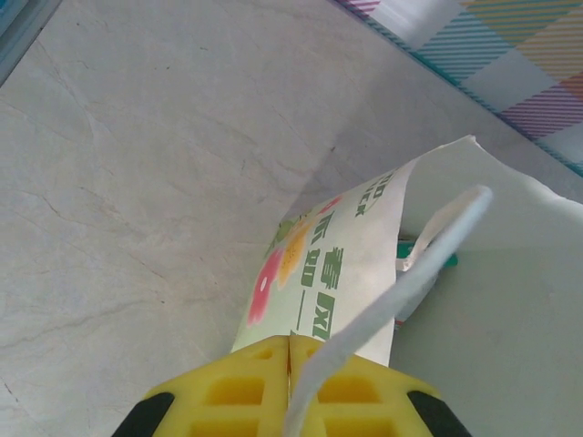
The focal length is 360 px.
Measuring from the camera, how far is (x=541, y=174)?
0.566m

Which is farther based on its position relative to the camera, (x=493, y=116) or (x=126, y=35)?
(x=493, y=116)

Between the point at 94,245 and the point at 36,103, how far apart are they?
0.459 ft

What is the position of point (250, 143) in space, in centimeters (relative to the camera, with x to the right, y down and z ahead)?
(-3.9, -8.4, 39.2)

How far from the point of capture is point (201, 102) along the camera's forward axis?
37.9 cm

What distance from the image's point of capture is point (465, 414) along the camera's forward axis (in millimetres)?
238

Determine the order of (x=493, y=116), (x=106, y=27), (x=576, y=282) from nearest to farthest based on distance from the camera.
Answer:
(x=576, y=282) < (x=106, y=27) < (x=493, y=116)

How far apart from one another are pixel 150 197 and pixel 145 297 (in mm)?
95

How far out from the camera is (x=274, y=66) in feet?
1.374

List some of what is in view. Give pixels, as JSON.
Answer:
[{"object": "cord handle", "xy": [428, 255]}]

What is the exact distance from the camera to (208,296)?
1.150 feet

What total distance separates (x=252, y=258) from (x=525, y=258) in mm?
239

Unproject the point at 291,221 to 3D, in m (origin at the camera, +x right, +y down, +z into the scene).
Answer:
(0.005, 0.002, 0.382)

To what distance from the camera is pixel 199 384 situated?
66mm

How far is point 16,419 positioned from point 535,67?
2.254 ft

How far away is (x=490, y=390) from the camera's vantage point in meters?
0.229

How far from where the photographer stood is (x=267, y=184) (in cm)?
39.2

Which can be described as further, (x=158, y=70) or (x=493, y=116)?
(x=493, y=116)
